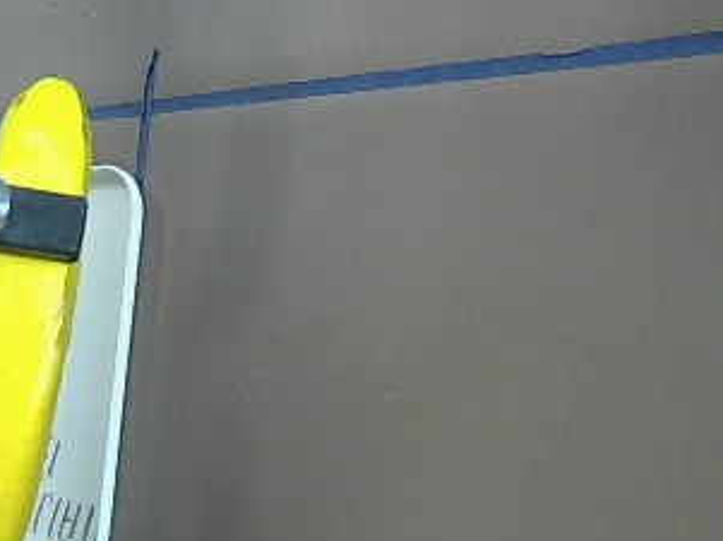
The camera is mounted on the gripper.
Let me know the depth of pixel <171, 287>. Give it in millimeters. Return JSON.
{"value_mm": 690}

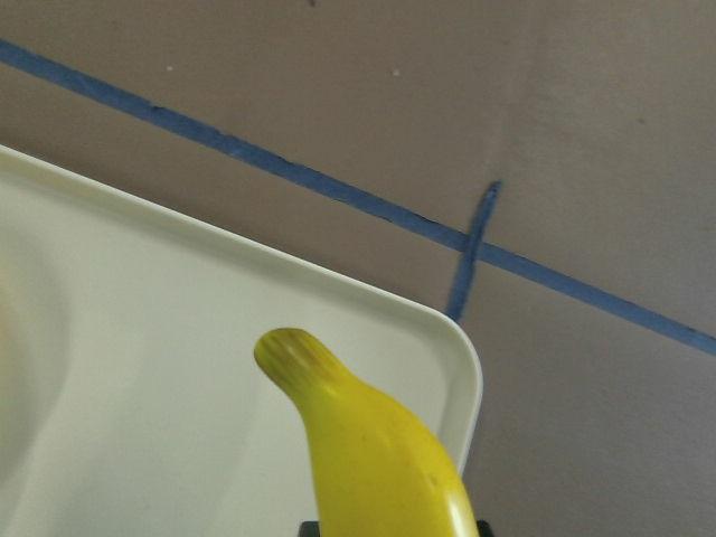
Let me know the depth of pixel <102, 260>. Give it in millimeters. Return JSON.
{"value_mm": 224}

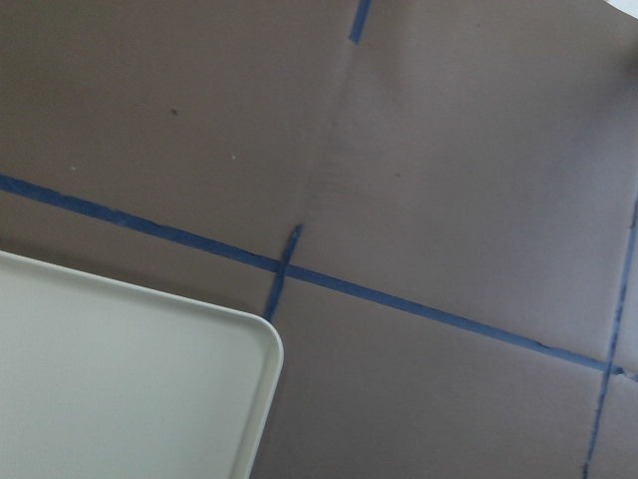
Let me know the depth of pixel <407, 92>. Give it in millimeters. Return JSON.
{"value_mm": 424}

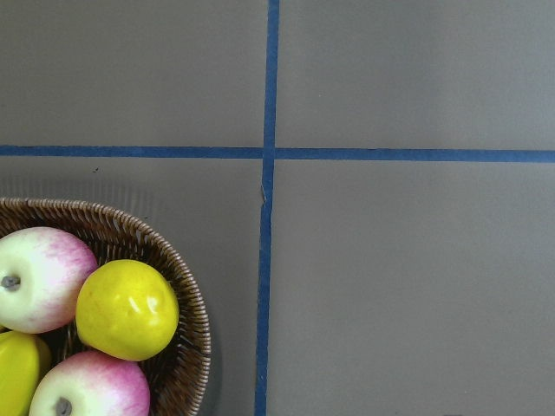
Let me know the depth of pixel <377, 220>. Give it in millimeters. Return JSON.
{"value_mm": 341}

